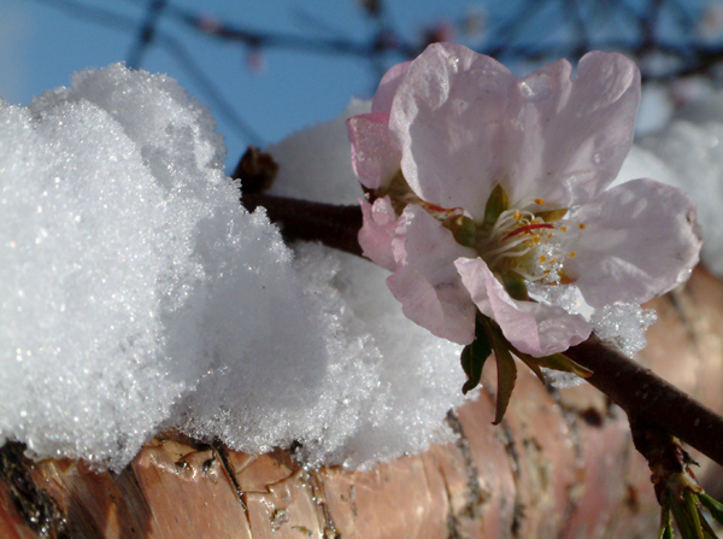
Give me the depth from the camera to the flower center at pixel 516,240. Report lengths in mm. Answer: about 89 mm
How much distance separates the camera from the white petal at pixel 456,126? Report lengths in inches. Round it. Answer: about 3 in
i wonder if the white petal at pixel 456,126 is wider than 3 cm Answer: nope
